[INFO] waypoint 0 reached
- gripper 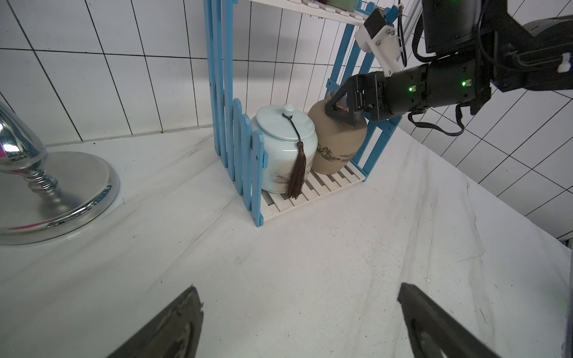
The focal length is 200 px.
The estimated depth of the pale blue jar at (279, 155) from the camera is 300 mm.
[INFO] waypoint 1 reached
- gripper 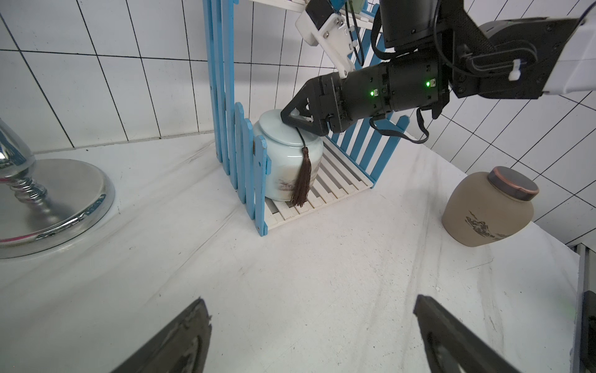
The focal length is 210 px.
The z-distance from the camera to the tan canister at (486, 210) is 376 mm.
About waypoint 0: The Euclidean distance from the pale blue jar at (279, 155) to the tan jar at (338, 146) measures 124 mm.
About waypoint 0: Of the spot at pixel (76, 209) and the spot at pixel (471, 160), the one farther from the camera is the spot at pixel (471, 160).
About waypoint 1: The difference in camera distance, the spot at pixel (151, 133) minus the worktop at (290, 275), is 125 mm.
